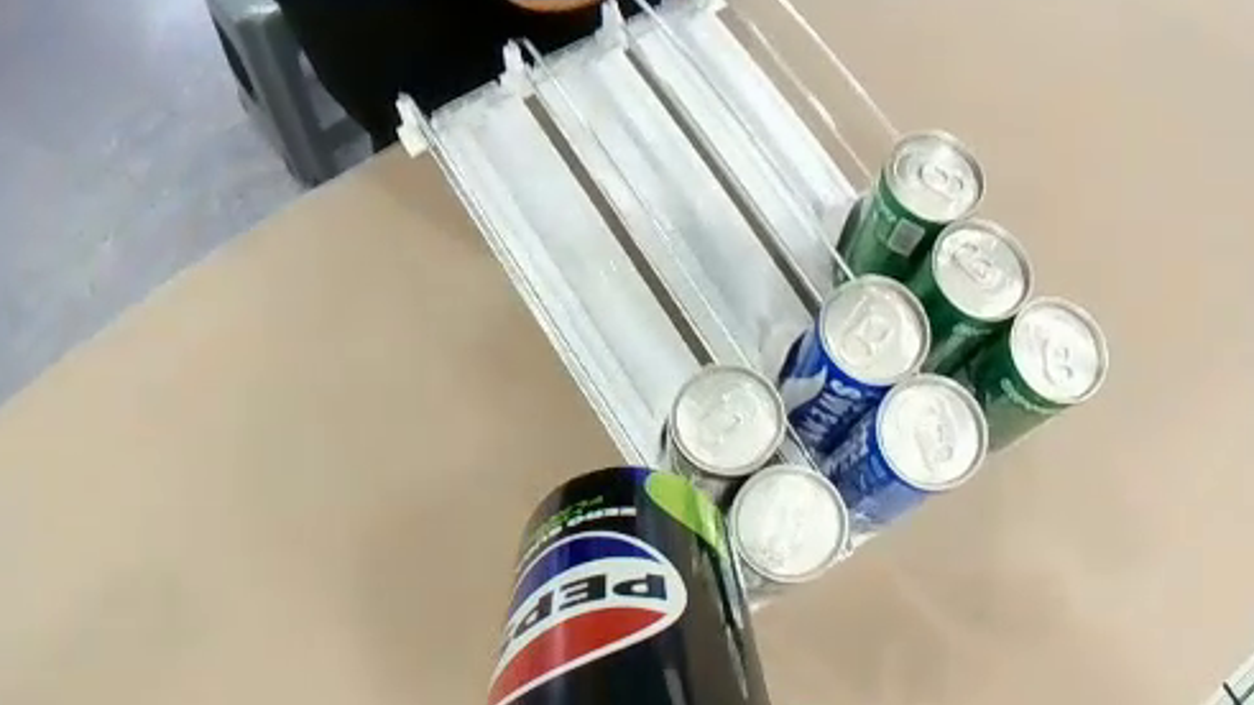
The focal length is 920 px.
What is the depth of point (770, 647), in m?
0.512
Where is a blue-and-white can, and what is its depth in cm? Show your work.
Position in the image: (867, 338)
Edges: (815, 324), (882, 394)
Span in pixels = sqrt((882 - 815)^2 + (394 - 324)^2) = 97 px
True span: about 4.3 cm
Distance from the camera = focal length * true span / span in pixels = 920 * 4.3 / 97 = 40.8 cm
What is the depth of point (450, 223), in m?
0.561
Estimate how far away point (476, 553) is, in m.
0.521
